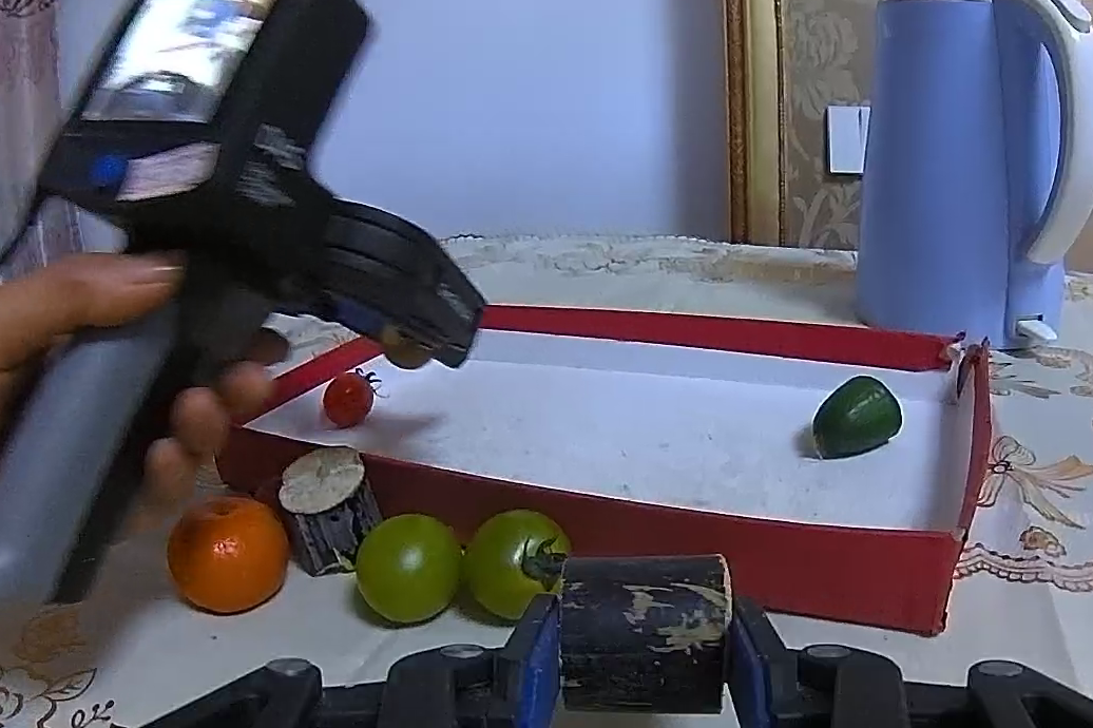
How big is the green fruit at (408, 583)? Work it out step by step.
Real span ~ 3.4 cm
Endpoints: (408, 514), (408, 624)
Span in pixels = 624 - 514 = 110 px
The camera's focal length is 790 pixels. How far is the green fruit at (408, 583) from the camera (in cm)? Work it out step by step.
Depth = focal length * real span / span in pixels = 790 * 3.4 / 110 = 24.4 cm
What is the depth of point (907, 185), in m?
0.460
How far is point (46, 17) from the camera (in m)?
1.018
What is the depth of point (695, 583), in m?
0.136
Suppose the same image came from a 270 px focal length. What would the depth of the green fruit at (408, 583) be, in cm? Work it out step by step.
Depth = focal length * real span / span in pixels = 270 * 3.4 / 110 = 8.3 cm
